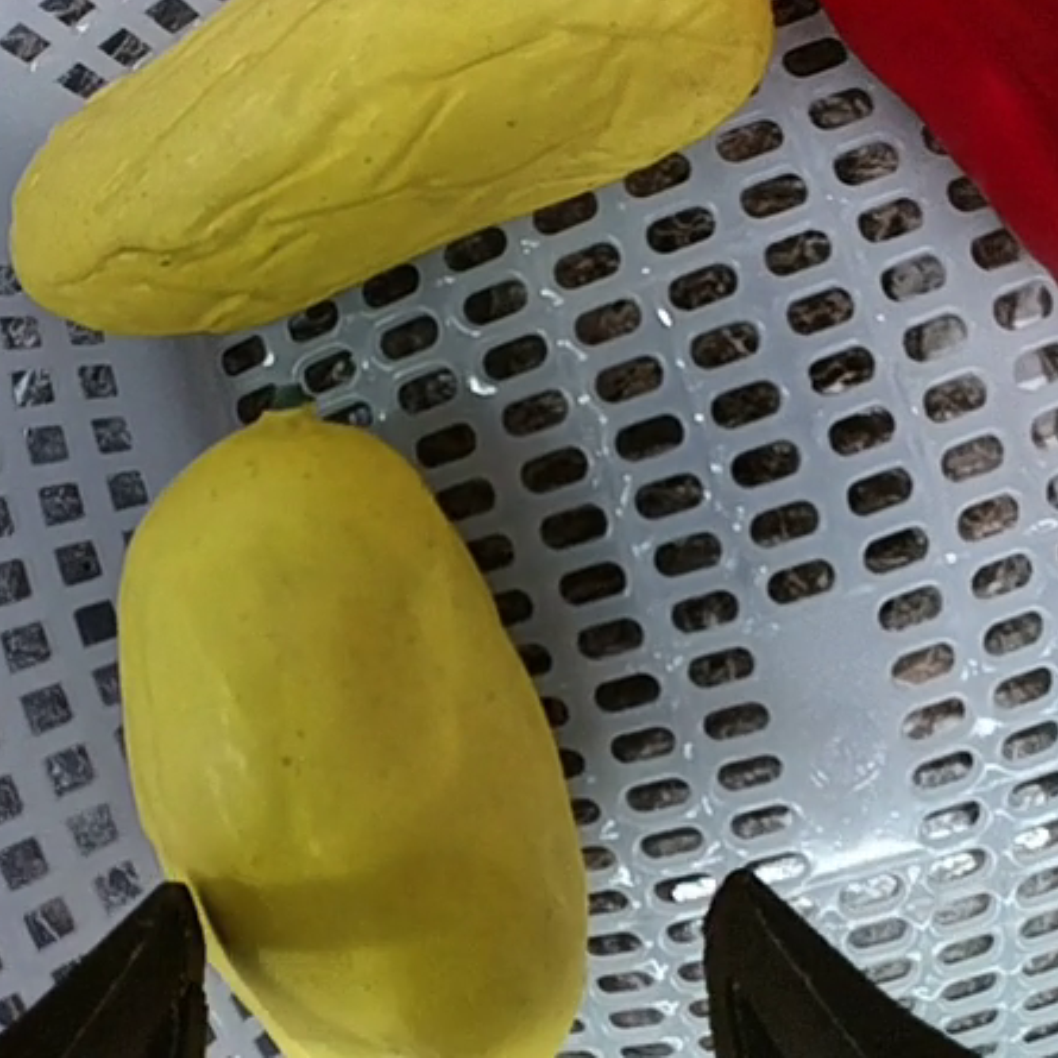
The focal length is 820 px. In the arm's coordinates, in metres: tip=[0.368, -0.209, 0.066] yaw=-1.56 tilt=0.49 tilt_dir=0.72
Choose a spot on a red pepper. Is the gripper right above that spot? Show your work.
Red pepper: at (1047, 41)
Going straight down, the gripper lands at: (457, 923)
Gap right in the picture ≈ 0.066 m
Gap up in the picture ≈ 0.098 m
Picture right, in the arm's axes = (cos(yaw), sin(yaw)) = (cos(-1.56), sin(-1.56)) = (0.011, -1.000)
Picture up, in the arm's axes = (-sin(yaw), cos(yaw)) = (1.000, 0.011)
Move = gap right × picture right + gap up × picture up = 0.066 × (0.011, -1.000) + 0.098 × (1.000, 0.011) = (0.099, -0.065) m
Target = tip + move = (0.368, -0.209) + (0.099, -0.065) = (0.467, -0.274) m
Distance to move = √(0.099² + (-0.065)²) = 0.118 m
Lined up (within 0.02 m)? 0.118 ≥ 0.02, so no
